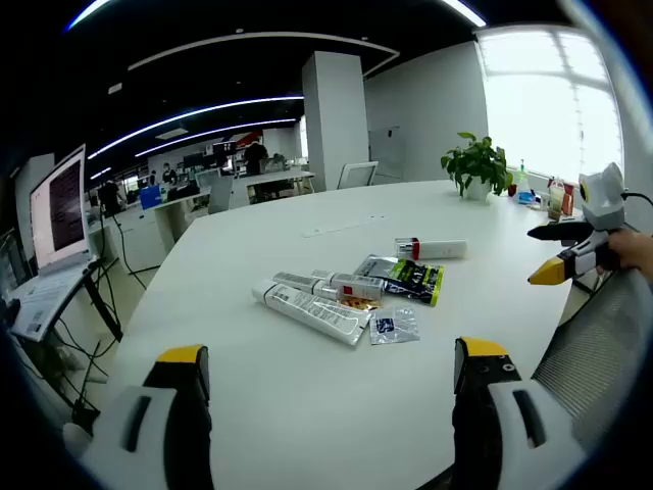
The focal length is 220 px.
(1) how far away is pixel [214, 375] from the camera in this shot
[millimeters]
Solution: 202 mm
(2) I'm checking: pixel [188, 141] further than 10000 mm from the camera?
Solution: no
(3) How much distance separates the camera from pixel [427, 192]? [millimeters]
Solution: 1060 mm
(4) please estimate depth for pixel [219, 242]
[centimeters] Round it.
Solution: 61 cm
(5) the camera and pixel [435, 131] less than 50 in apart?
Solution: no
